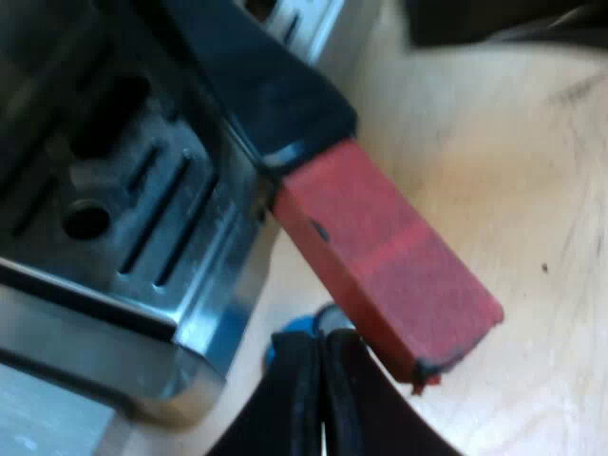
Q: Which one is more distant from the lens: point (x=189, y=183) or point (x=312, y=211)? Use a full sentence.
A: Comparing point (x=312, y=211) and point (x=189, y=183), the more distant object is point (x=189, y=183).
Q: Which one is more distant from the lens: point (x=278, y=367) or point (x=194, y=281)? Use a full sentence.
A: Comparing point (x=194, y=281) and point (x=278, y=367), the more distant object is point (x=194, y=281).
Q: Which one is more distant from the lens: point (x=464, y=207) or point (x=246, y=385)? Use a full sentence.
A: Comparing point (x=246, y=385) and point (x=464, y=207), the more distant object is point (x=464, y=207).
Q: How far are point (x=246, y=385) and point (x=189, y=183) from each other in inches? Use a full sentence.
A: The Euclidean distance from point (x=246, y=385) to point (x=189, y=183) measures 4.0 in.
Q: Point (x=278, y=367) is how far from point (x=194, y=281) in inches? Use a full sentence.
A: In the real scene, point (x=194, y=281) and point (x=278, y=367) are separated by 5.9 in, point to point.
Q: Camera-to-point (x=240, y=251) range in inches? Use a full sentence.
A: The photo places point (x=240, y=251) at a depth of 9.9 in.
